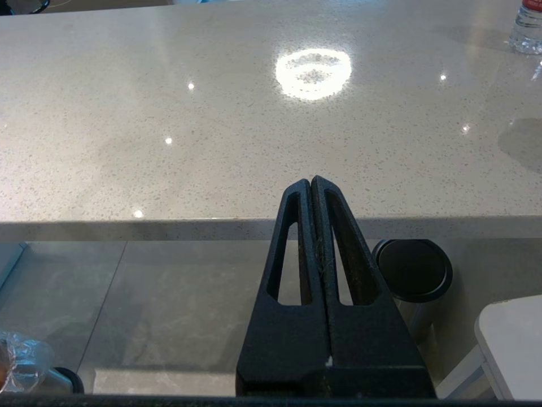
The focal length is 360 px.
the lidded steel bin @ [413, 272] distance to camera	88.1 centimeters
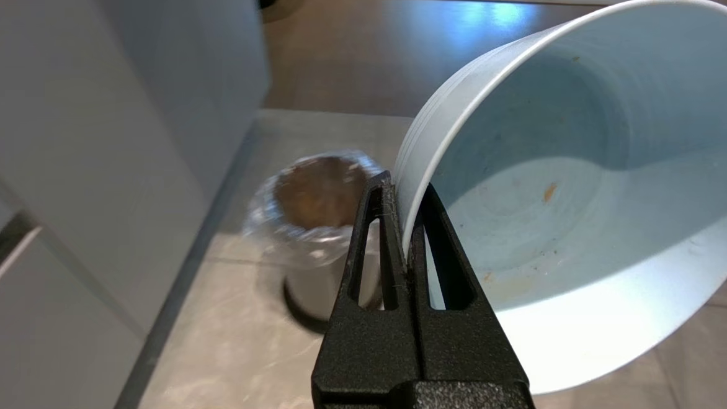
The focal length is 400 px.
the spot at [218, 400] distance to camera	73.2 centimeters
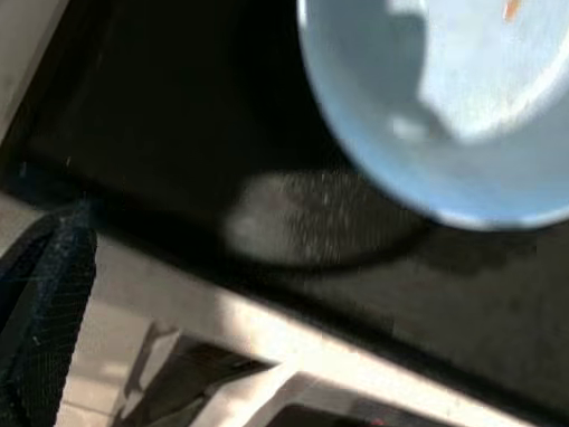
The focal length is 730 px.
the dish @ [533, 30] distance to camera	22.8 centimeters
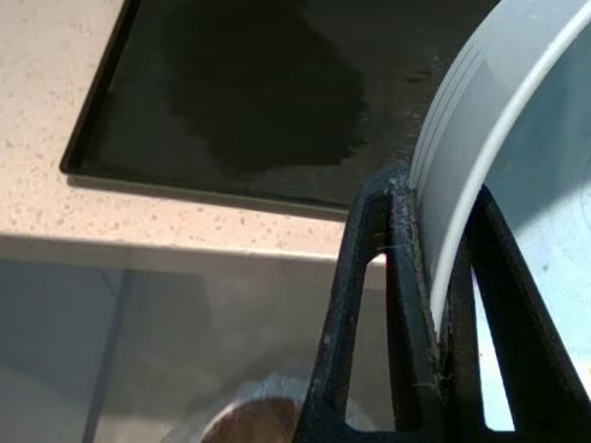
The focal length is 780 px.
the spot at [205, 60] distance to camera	51.0 centimeters
